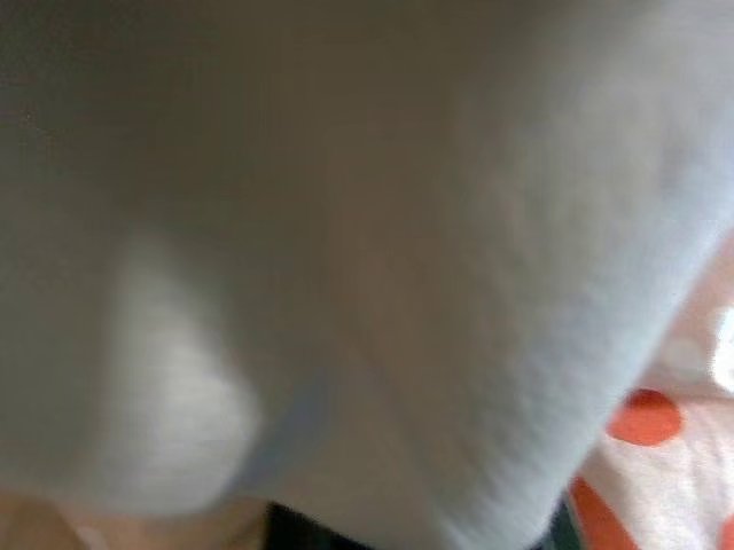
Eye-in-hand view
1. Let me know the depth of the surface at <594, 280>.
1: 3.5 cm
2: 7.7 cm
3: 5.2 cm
2
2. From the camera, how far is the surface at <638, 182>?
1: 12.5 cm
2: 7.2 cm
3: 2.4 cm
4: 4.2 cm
2
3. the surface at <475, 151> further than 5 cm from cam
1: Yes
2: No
1
